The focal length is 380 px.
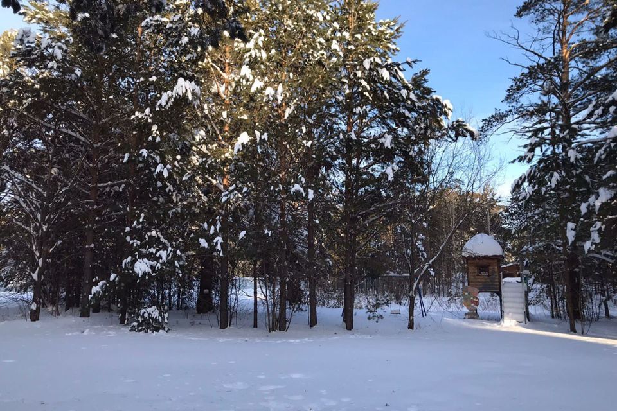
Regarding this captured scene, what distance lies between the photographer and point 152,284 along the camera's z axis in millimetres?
13430

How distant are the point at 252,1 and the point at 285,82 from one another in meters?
3.11

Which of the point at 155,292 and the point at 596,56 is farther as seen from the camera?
the point at 155,292

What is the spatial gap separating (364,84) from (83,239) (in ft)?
37.3

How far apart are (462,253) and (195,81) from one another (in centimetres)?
1258

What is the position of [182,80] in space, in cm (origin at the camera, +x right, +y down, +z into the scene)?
(-362, -360, 1106)

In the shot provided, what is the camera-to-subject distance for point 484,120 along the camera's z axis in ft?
45.7

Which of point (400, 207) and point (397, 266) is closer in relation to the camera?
point (400, 207)

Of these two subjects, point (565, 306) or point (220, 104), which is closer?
point (220, 104)

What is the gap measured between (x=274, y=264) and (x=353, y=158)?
4333 millimetres

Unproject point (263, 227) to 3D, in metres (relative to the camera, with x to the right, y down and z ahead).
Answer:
(-1.31, 0.63, 11.27)

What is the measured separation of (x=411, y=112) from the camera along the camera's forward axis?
42.3ft

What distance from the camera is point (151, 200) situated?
12.2 meters

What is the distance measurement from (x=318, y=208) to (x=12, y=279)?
12.5 m

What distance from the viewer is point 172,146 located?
12250mm

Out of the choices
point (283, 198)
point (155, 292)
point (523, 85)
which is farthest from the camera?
point (155, 292)

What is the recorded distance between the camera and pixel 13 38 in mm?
15797

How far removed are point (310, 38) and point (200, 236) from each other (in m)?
7.19

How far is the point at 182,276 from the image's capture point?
481 inches

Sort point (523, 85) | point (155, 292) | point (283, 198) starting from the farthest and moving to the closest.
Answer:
point (155, 292) → point (523, 85) → point (283, 198)

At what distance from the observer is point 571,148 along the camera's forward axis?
38.3 feet

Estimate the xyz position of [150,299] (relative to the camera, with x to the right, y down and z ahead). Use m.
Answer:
(-5.19, 3.08, 12.56)

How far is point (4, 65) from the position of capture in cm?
1476
